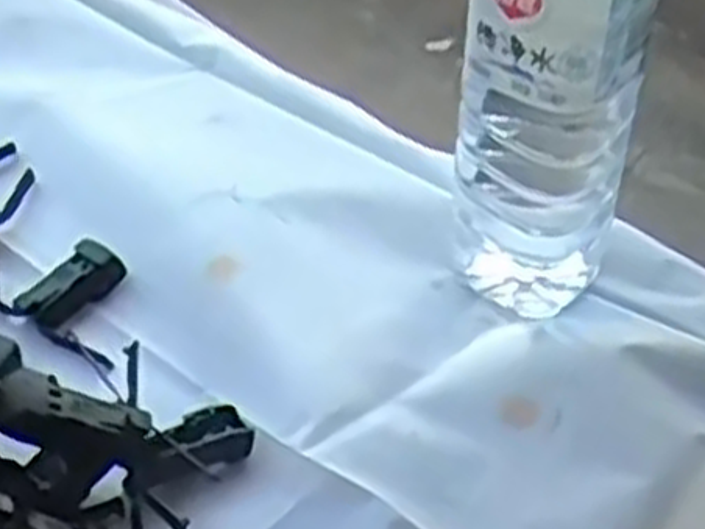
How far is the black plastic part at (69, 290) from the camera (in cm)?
47.5
